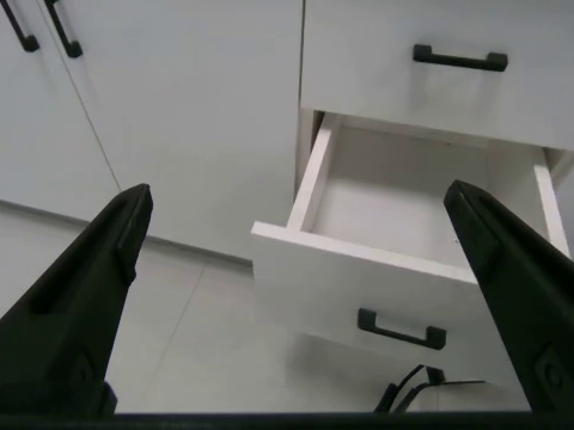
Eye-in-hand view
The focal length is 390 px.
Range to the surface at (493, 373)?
That's 51.1 cm.
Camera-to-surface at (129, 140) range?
Its depth is about 70.7 cm.
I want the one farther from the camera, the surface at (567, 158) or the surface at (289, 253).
It's the surface at (567, 158).
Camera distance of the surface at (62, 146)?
76.8 cm from the camera.
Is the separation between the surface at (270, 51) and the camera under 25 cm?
nope
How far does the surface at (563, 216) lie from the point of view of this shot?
Approximately 59.7 cm.
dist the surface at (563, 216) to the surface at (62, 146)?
About 89.0 cm apart.
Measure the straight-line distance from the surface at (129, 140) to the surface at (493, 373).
68.0 cm or so.
